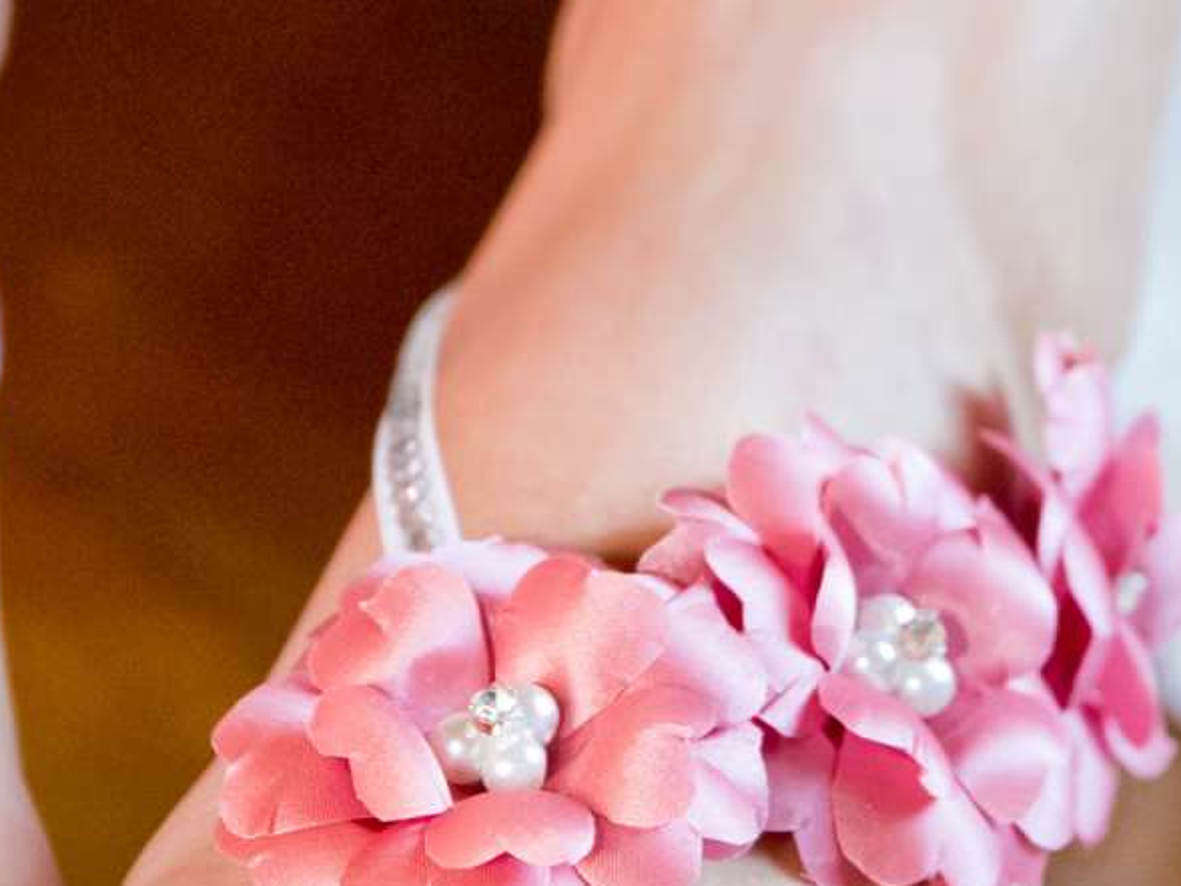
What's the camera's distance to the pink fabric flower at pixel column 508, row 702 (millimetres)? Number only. 528
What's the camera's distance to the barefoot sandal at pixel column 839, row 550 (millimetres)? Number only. 539
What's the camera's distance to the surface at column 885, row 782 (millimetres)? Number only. 538
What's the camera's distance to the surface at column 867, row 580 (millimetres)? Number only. 543
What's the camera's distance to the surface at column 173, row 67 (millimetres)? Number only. 778
